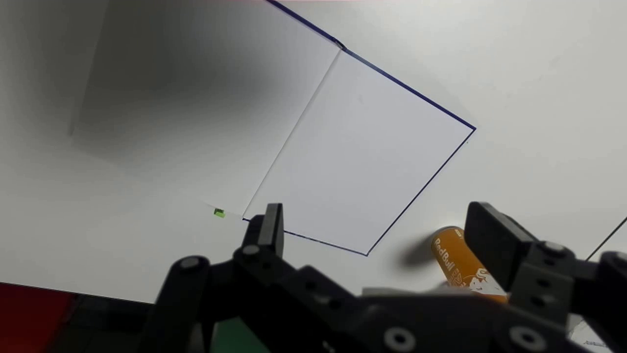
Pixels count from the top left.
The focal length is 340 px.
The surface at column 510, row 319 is 33 cm above the work surface.
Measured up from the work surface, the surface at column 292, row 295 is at 31 cm.
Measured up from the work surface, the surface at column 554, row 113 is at 0 cm.
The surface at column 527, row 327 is 33 cm above the work surface.
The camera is 37 cm above the work surface.
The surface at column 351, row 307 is 32 cm above the work surface.
